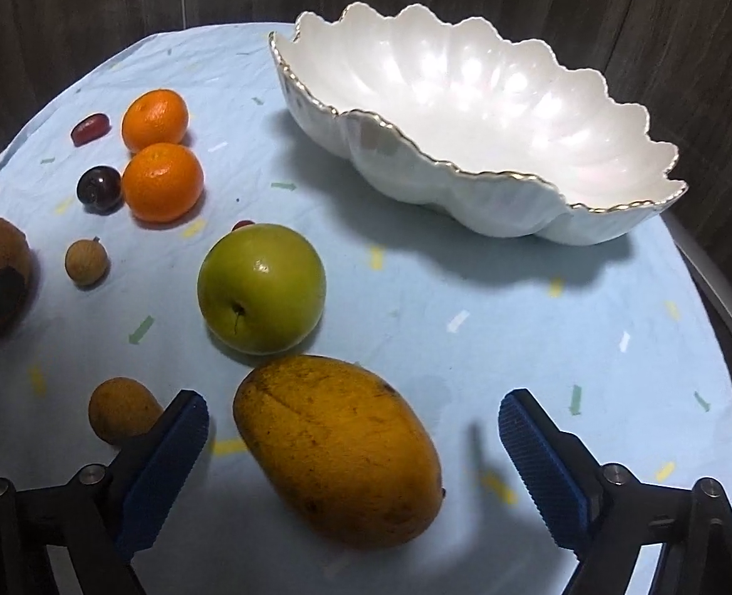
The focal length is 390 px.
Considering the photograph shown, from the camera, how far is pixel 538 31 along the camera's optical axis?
416 mm

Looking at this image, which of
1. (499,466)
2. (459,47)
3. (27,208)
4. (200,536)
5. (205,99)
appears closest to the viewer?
(200,536)

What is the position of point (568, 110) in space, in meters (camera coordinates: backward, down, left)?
(-0.278, -0.162, -0.181)

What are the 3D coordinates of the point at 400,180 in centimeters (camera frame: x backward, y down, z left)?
(-16.0, -5.0, -1.5)

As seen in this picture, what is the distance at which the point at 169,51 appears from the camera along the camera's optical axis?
0.33 meters

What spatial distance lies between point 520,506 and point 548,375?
0.06 meters

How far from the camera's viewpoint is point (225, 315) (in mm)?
128

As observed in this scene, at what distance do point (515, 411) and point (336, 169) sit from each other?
17.7cm

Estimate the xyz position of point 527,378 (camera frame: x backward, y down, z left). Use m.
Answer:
(-0.156, 0.036, -0.071)

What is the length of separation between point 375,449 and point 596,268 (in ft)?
0.59

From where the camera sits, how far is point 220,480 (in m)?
0.12

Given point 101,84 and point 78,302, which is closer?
point 78,302

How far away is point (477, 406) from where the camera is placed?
0.15m

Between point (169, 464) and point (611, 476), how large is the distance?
0.10 m

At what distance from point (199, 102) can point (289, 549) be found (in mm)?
307

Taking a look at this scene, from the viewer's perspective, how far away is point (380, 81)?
29.1 centimetres

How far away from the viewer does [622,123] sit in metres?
0.24

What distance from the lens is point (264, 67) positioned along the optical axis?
1.026 ft

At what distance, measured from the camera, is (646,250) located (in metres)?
0.22

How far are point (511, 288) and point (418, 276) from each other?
0.160 feet

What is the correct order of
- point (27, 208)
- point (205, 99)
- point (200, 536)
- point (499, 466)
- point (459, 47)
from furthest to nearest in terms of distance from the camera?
1. point (459, 47)
2. point (205, 99)
3. point (27, 208)
4. point (499, 466)
5. point (200, 536)

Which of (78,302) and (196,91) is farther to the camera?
(196,91)

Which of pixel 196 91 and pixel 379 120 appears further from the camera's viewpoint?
pixel 196 91
